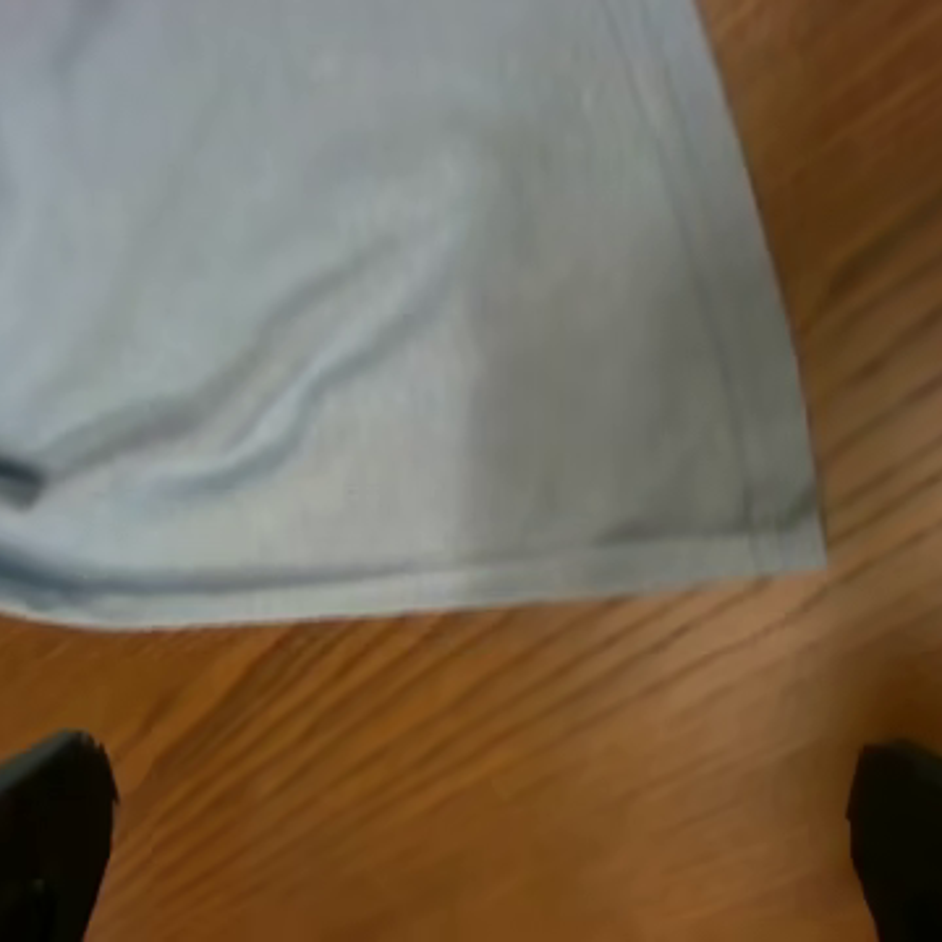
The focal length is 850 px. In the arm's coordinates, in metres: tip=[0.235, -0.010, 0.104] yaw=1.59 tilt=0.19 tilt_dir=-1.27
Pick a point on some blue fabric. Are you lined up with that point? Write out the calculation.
Blue fabric: pixel (205, 312)
Spot straight below the gripper: (572, 394)
Offset right in the picture: about -0.089 m
Offset up in the picture: about 0.013 m
Picture right, in the arm's axes = (cos(yaw), sin(yaw)) = (cos(1.59), sin(1.59)) = (-0.019, 1.000)
Picture up, in the arm's axes = (-sin(yaw), cos(yaw)) = (-1.000, -0.019)
Move = offset right * picture right + offset up * picture up = -0.089 * (-0.019, 1.000) + 0.013 * (-1.000, -0.019) = (-0.011, -0.089) m
Target = tip + move = (0.235, -0.010) + (-0.011, -0.089) = (0.224, -0.099) m
Length of the move = sqrt((-0.011)^2 + (-0.089)^2) = 0.090 m
Lined up (within 0.02 m)? 0.090 >= 0.02, so no
